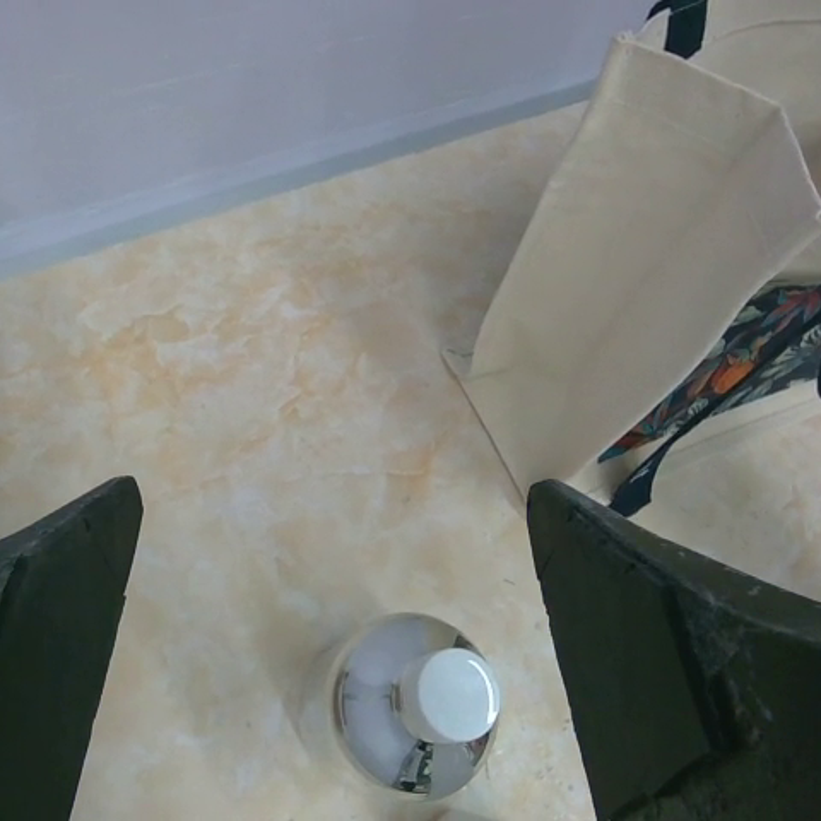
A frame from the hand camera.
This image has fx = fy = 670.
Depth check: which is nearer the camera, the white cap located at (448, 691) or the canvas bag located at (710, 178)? The white cap.
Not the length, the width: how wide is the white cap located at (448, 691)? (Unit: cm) Roughly 3.4 cm.
